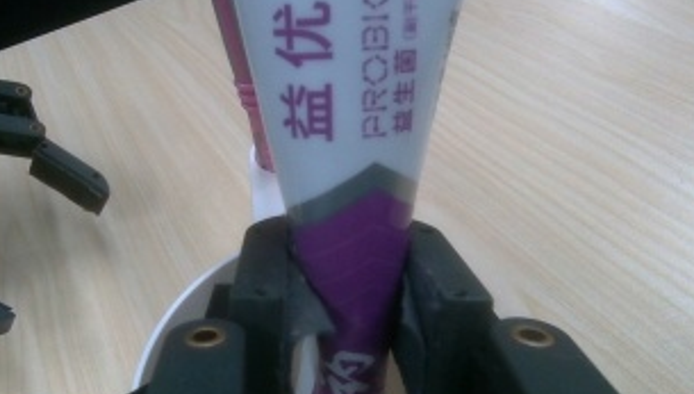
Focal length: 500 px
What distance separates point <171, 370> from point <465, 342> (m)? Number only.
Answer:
0.042
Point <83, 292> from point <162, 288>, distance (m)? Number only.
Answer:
0.042
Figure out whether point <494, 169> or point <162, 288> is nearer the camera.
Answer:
point <162, 288>
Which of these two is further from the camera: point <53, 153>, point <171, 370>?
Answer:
point <53, 153>
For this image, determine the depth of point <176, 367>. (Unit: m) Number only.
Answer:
0.059
